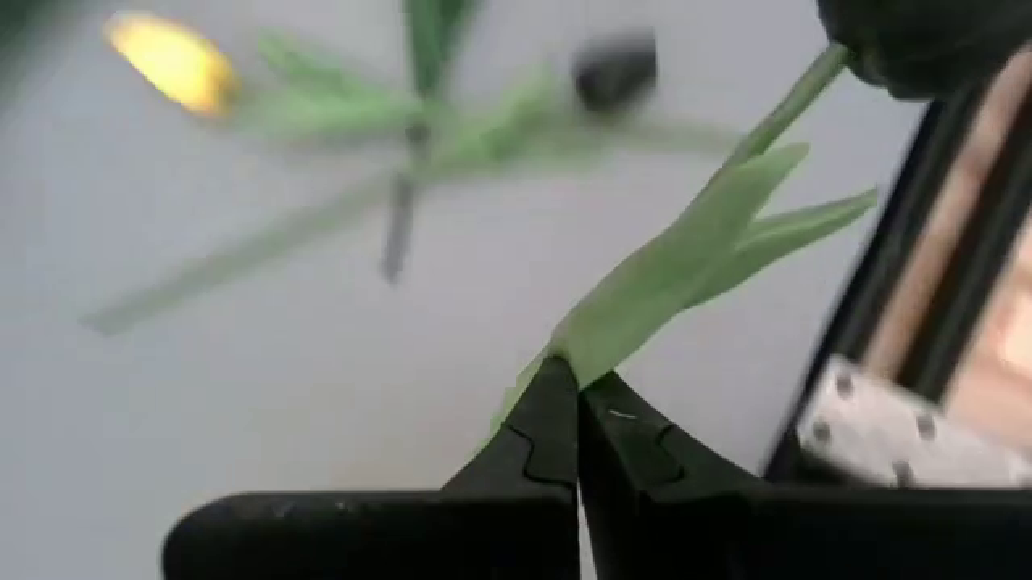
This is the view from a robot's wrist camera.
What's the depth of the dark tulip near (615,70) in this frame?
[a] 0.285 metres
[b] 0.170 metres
[a] 0.285 metres
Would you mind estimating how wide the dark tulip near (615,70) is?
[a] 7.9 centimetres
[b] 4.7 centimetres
[b] 4.7 centimetres
